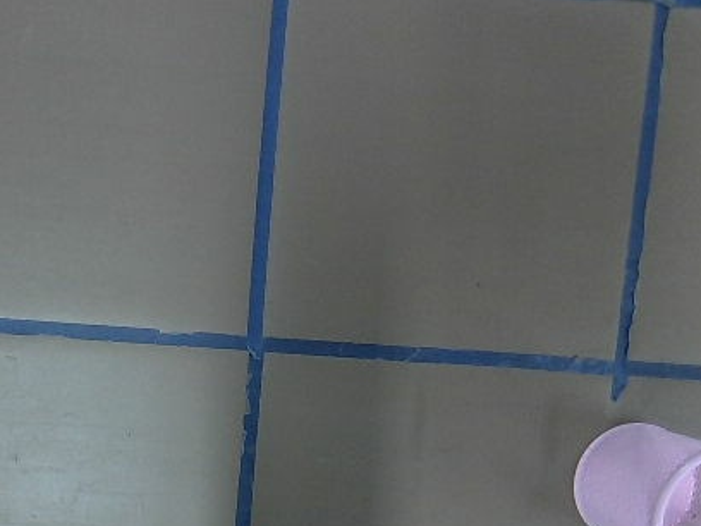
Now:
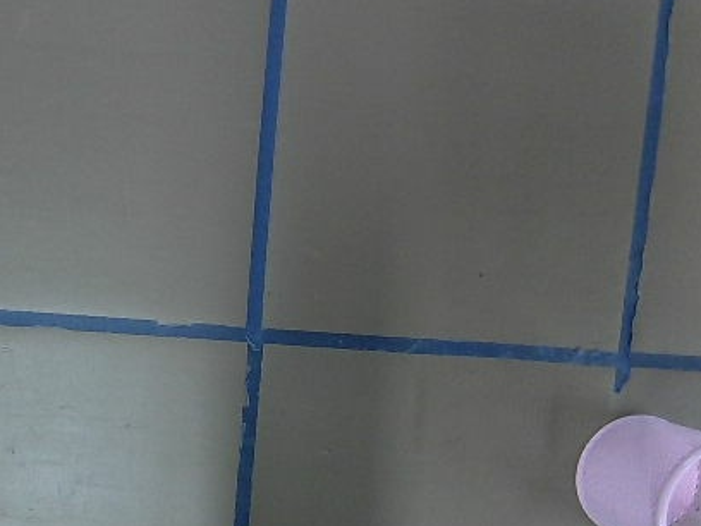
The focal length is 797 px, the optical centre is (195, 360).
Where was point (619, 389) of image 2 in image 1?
[616, 397]
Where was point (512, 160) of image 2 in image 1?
[510, 172]
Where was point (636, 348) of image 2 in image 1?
[632, 356]
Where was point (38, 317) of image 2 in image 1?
[41, 325]
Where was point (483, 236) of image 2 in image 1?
[481, 246]
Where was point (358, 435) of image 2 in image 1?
[357, 443]
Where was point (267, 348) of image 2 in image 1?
[267, 356]
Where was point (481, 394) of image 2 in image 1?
[480, 402]
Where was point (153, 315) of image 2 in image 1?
[155, 324]
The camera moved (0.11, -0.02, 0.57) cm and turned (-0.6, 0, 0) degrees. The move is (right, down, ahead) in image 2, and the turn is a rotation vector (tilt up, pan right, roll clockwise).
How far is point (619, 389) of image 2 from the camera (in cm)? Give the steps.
Same point in image 1: (616, 397)
Lens distortion: small
Corrected for the turn = (616, 397) rotated by (0.6, 0, 0) degrees = (616, 389)
Shift in x = 616 − 619 = -3 px, too small to triangulate
Depth ≈ 52.0 cm
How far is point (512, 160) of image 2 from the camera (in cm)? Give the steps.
Same point in image 1: (510, 172)
Lens distortion: small
Corrected for the turn = (510, 172) rotated by (0.6, 0, 0) degrees = (511, 163)
Shift in y = 163 − 160 = 3 px, too small to triangulate
Depth ≈ 50.6 cm
